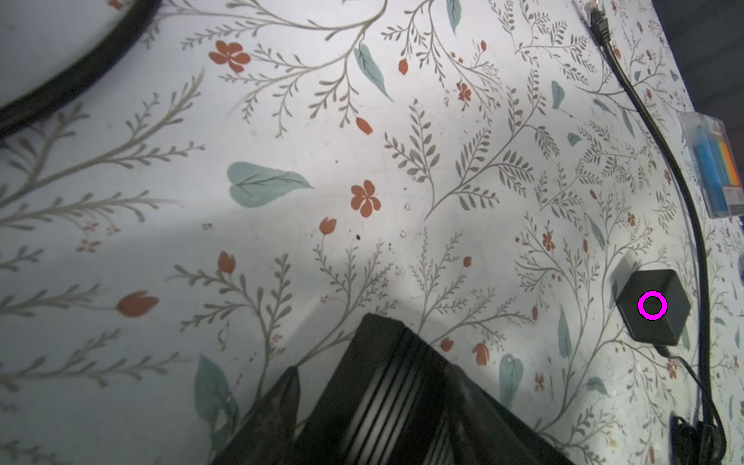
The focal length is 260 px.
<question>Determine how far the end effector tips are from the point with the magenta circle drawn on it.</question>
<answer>~228 mm</answer>
